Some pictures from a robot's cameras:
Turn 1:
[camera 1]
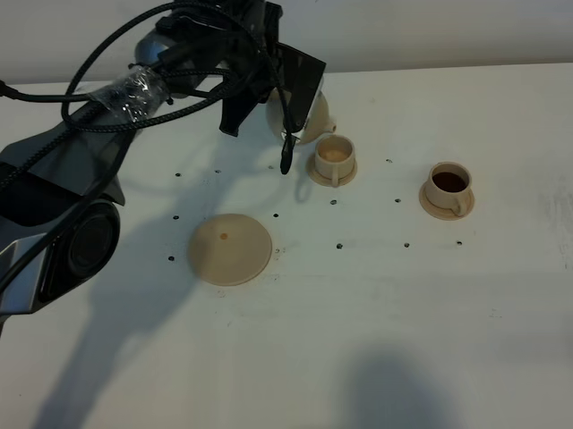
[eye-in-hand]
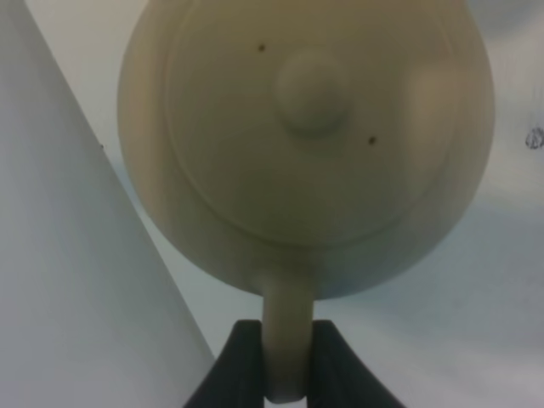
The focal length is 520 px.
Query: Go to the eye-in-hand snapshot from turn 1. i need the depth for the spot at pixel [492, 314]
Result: 0.236 metres
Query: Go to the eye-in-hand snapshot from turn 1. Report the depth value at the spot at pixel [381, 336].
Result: 0.266 metres
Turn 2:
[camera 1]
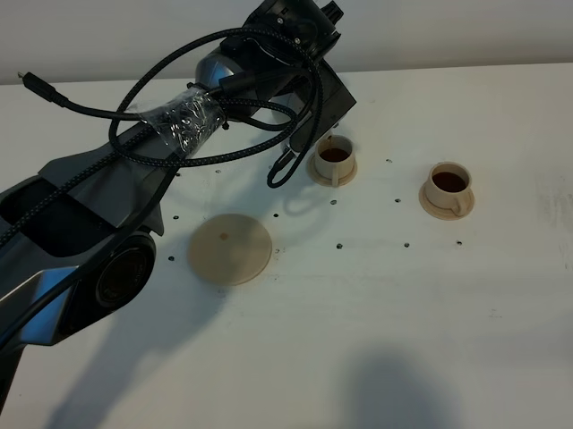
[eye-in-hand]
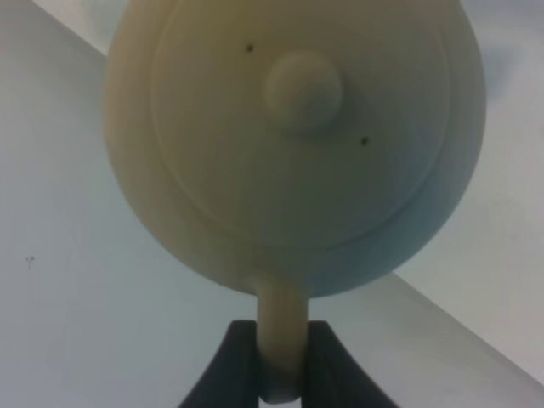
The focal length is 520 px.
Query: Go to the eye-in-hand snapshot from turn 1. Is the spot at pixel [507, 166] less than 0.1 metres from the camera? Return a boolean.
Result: False
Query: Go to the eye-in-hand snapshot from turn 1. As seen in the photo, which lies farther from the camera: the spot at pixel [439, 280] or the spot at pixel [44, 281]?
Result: The spot at pixel [44, 281]
